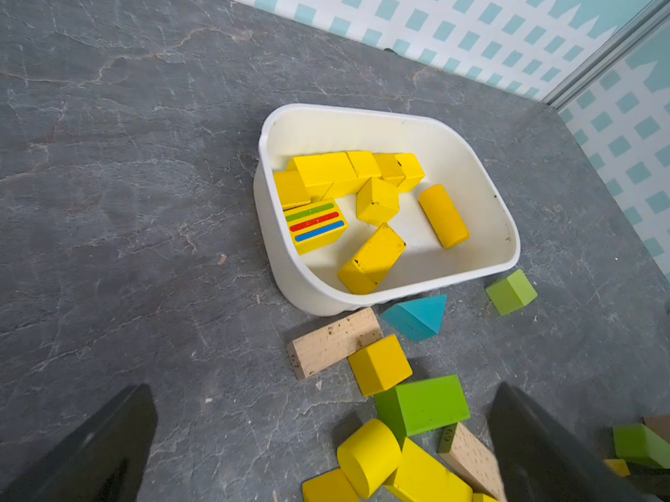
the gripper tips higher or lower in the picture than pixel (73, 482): higher
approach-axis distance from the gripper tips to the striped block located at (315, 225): 184 mm
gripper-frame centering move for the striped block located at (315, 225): 2 mm left and 52 mm down
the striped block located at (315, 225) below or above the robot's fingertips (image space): above
